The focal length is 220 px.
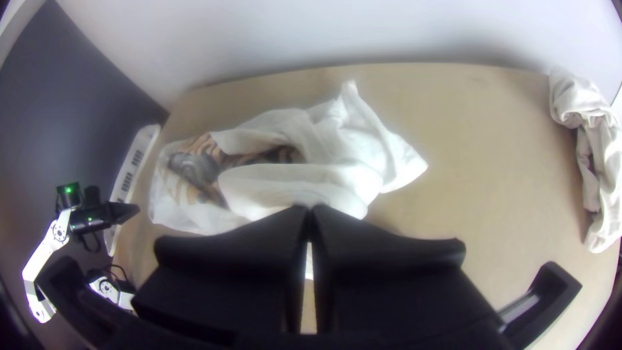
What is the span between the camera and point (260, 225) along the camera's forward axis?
6.6cm

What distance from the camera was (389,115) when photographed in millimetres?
314

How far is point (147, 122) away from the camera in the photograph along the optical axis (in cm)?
135.8

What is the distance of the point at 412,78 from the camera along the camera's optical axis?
327 millimetres

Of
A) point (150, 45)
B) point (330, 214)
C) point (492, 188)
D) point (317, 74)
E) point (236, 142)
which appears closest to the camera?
point (330, 214)

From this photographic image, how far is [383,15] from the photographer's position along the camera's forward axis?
1.295 feet

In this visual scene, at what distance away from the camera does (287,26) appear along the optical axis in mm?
502

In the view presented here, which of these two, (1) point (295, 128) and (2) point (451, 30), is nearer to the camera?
(1) point (295, 128)

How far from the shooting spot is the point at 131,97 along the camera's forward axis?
1.21 metres

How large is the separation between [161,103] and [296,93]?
1.47 m

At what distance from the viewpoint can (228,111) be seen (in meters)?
0.51

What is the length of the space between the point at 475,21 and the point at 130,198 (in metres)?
1.09

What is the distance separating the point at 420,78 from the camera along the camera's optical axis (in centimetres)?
32.1

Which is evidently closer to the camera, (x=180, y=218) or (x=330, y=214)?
(x=330, y=214)

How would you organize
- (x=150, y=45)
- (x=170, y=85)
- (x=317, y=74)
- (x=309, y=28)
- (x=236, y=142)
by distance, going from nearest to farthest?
1. (x=236, y=142)
2. (x=317, y=74)
3. (x=309, y=28)
4. (x=150, y=45)
5. (x=170, y=85)

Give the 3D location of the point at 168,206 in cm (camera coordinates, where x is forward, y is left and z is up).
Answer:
(39.6, 30.9, -12.5)

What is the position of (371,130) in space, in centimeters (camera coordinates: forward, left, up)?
(25.3, -7.0, 2.1)

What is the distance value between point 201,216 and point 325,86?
31.6 cm

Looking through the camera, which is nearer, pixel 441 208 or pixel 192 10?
pixel 441 208

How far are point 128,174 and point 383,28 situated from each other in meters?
1.22

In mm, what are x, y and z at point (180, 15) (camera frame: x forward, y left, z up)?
(538, 429, 434)

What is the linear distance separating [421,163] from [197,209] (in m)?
0.34

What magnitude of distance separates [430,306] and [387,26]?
1.668 feet
